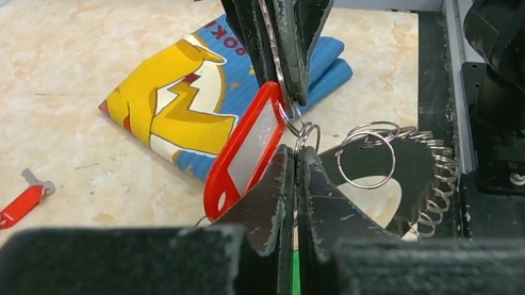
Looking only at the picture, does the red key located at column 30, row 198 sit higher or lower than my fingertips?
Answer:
Lower
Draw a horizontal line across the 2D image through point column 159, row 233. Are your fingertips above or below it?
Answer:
Above
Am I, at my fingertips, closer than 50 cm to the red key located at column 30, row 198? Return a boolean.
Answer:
True
